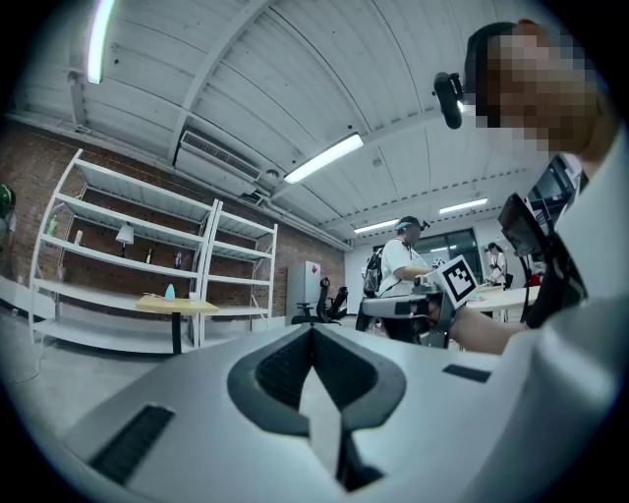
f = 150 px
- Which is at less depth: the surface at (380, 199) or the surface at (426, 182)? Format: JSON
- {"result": "surface at (426, 182)"}
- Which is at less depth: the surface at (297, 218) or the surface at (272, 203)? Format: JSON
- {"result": "surface at (272, 203)"}
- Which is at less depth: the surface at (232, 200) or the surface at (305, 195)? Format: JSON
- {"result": "surface at (232, 200)"}
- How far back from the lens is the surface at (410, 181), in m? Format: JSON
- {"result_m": 2.45}
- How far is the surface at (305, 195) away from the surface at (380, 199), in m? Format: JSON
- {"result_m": 1.72}
